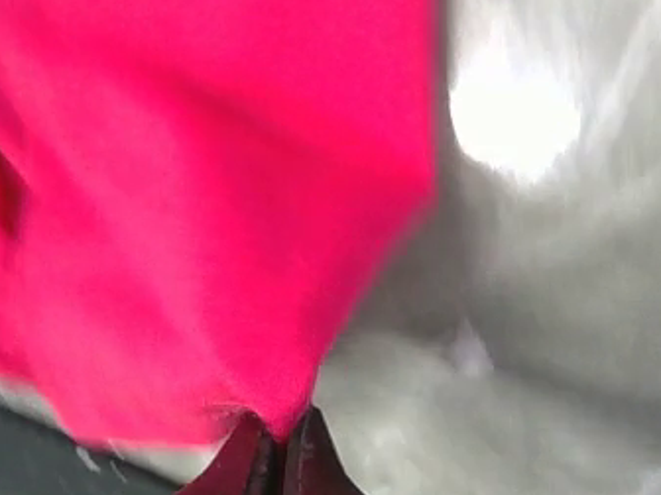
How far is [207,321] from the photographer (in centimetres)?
15.3

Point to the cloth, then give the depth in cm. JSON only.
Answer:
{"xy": [120, 138], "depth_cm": 16.7}

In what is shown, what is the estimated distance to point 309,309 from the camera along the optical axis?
154 millimetres

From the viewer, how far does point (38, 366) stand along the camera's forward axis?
0.20m

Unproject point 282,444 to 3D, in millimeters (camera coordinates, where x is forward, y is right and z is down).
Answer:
(118, -8, 31)

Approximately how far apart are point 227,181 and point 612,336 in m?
0.08

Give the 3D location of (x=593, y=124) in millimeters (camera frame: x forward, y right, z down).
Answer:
(136, 45, -21)

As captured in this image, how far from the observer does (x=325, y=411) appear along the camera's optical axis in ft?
0.62

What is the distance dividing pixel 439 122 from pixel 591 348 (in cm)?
5.2

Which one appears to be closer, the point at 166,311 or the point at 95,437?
the point at 166,311

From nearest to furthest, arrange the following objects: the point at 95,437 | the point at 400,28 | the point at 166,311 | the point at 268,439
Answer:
the point at 268,439, the point at 400,28, the point at 166,311, the point at 95,437

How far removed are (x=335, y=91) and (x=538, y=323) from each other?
6.0 centimetres

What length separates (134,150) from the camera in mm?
165

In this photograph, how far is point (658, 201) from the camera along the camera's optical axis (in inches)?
5.30

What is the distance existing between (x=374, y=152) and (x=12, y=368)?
4.86 inches

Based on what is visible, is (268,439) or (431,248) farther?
(431,248)

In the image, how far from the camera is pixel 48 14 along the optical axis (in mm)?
176

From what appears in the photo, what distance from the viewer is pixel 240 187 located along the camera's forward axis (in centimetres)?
15.7
